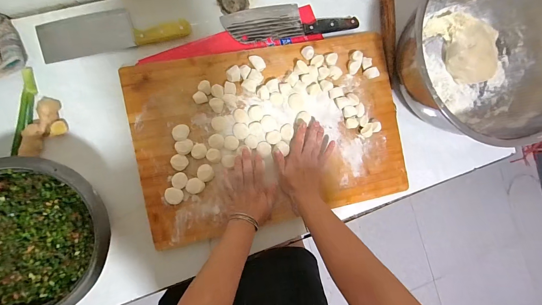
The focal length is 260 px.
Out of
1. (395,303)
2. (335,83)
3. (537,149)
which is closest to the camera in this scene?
(395,303)

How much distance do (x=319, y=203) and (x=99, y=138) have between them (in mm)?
466

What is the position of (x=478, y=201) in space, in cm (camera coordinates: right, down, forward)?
(129.3, 30.5, 160.9)

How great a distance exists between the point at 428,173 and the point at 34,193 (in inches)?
31.88

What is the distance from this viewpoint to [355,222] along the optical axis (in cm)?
138.7

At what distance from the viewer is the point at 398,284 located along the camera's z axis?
0.351m

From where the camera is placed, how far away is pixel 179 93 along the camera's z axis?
52.6 centimetres

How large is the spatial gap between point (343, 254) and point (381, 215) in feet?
3.790

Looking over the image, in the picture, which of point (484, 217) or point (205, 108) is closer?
point (205, 108)

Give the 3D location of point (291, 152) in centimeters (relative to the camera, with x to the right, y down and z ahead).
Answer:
(4.2, 0.0, 54.1)

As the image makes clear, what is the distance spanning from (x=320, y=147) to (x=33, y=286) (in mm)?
553

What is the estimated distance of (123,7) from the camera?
528 millimetres

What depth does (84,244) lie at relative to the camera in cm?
44.3

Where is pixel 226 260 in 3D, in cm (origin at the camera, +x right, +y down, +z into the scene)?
(-6.9, 16.6, 39.9)

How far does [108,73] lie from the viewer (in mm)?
529

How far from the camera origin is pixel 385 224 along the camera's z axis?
4.660ft

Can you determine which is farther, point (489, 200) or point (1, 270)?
point (489, 200)

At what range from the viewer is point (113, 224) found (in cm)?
54.7

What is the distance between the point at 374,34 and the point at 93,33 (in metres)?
0.597

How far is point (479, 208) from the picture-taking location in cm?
161.8

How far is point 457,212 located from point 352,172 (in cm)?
156.7

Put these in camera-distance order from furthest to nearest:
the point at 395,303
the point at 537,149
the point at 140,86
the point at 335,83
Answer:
the point at 537,149
the point at 335,83
the point at 140,86
the point at 395,303

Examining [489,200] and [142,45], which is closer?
[142,45]
